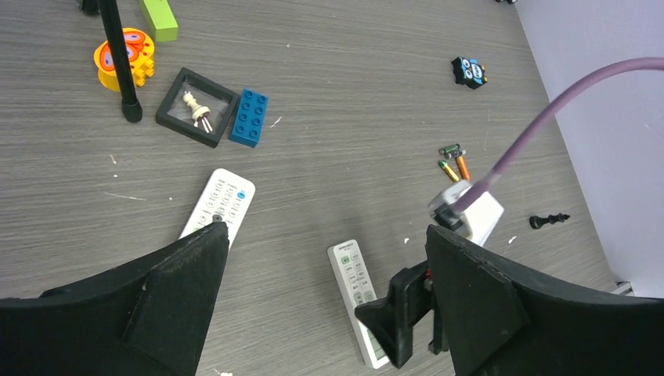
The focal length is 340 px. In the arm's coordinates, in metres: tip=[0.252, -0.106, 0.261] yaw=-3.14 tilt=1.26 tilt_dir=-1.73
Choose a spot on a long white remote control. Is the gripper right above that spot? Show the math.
Long white remote control: at (229, 191)
Spot straight below the gripper: (225, 278)
Offset right in the picture ≈ -0.009 m
Offset up in the picture ≈ 0.088 m
Picture right, in the arm's axes = (cos(yaw), sin(yaw)) = (cos(-3.14), sin(-3.14)) = (-1.000, -0.002)
Picture up, in the arm's axes = (-sin(yaw), cos(yaw)) = (0.002, -1.000)
Move = offset right × picture right + offset up × picture up = -0.009 × (-1.000, -0.002) + 0.088 × (0.002, -1.000) = (0.009, -0.088) m
New position = tip + move = (0.252, -0.106) + (0.009, -0.088) = (0.261, -0.194) m
Distance to move = √(0.009² + (-0.088)²) = 0.088 m
Lined up (within 0.02 m)? 0.088 ≥ 0.02, so no
